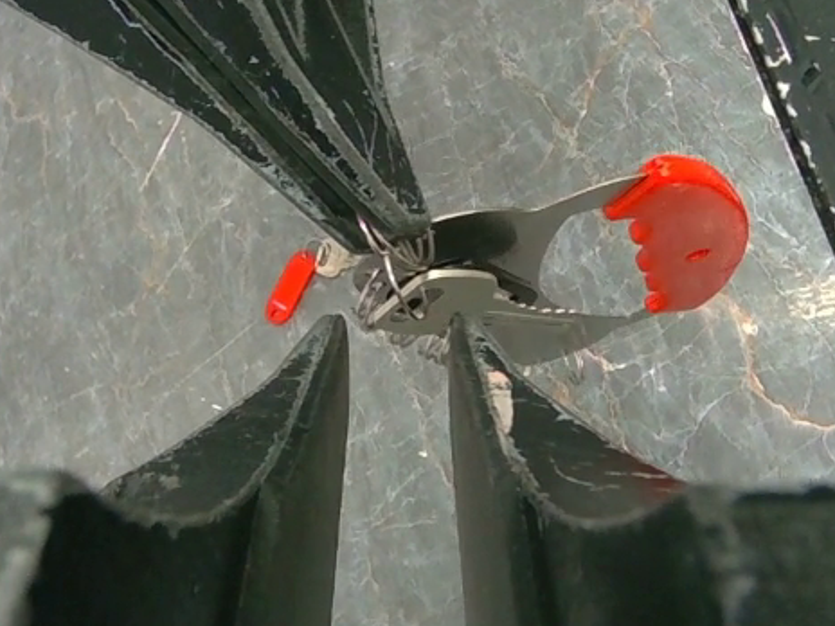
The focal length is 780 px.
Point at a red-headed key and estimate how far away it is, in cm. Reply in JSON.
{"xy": [682, 205], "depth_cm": 17.1}
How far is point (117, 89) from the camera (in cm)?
63.1
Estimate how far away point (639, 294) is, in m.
0.37
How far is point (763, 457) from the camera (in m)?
0.33
